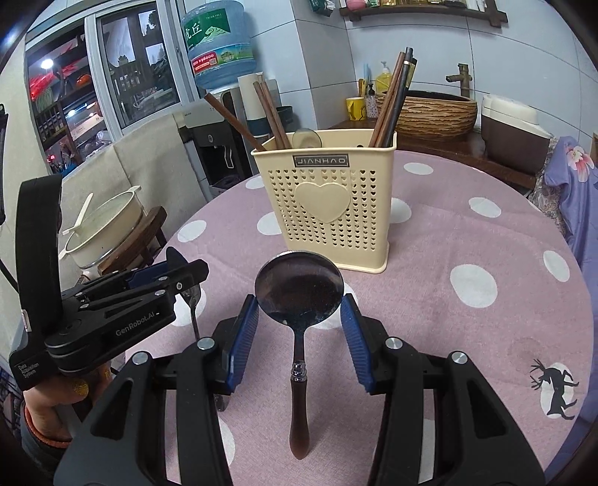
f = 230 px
Operator: please estimate depth for the cream plastic utensil holder at x=325, y=209
Robot: 23.3 cm
Operator: Depth-wise, how much farther is the cream pot at x=104, y=228 than the brown handle at x=299, y=417?
Robot: 32.5 cm
Operator: Give an estimate of the distance between the cream plastic utensil holder at x=325, y=209 and the cream pot at x=104, y=228.
Robot: 53.4 cm
Operator: Taking pixel x=227, y=234 as the closer one, how much farther is pixel x=425, y=111?
Robot: 11.8 cm
Operator: Find the real distance, not the image one, between pixel x=337, y=372 and the brown handle at x=299, y=417.
Robot: 11.1 cm
